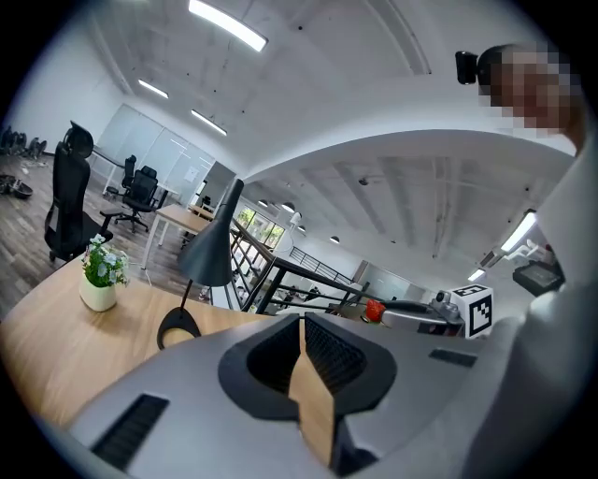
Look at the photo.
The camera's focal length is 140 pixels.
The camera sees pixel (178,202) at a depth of 352 centimetres.
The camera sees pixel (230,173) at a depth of 432 centimetres.
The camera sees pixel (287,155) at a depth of 204 centimetres.
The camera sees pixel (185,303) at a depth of 45 centimetres.
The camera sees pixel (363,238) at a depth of 574 centimetres.
